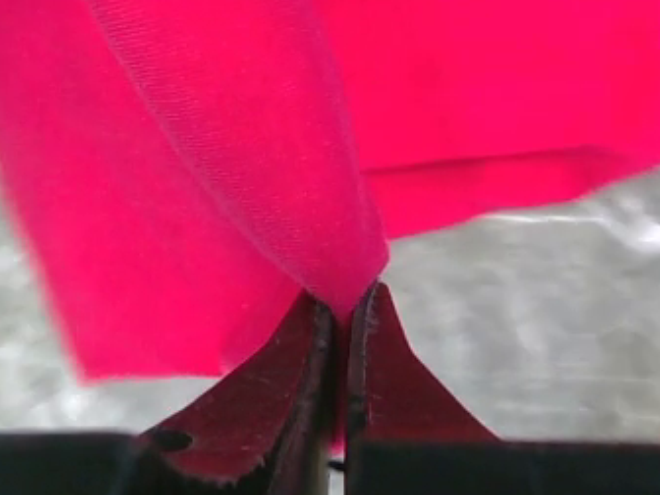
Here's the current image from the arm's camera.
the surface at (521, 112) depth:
25.7 cm
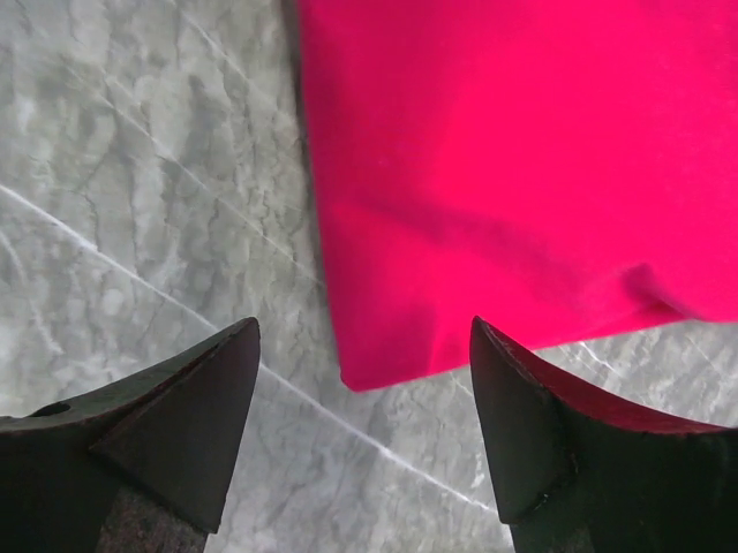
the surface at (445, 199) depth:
16.3 cm
